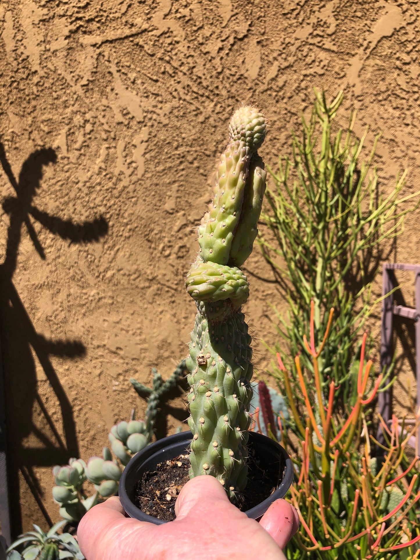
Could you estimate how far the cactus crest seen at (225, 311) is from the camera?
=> about 23.3 cm
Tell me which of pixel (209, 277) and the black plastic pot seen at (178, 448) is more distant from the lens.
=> the black plastic pot seen at (178, 448)
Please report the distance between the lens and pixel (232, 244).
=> about 23.6 cm
